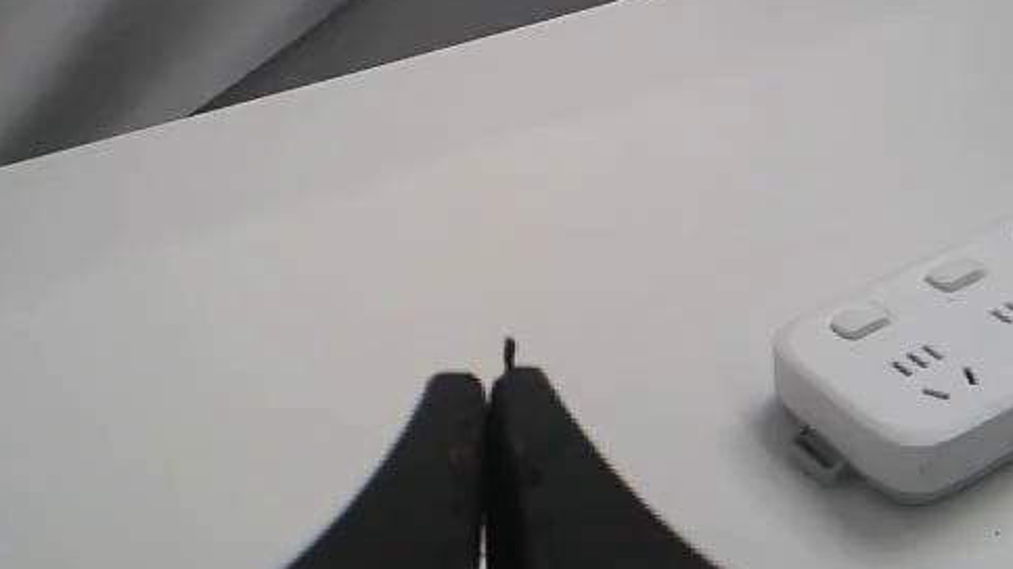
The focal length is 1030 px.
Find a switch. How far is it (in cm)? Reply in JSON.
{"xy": [953, 277], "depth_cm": 34.1}
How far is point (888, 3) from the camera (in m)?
0.602
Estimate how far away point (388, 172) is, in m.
0.548
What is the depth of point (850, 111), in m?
0.506
